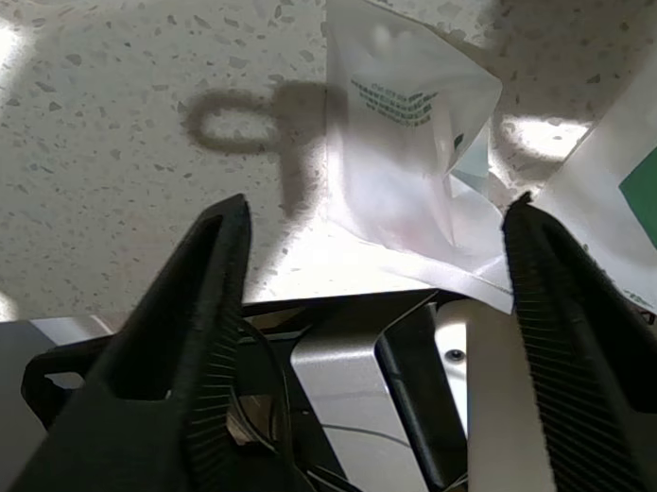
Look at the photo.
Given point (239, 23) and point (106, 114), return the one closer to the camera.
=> Point (239, 23)
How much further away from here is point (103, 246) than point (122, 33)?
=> About 74mm
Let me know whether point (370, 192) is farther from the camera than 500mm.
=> Nope
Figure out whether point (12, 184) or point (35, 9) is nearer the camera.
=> Point (35, 9)
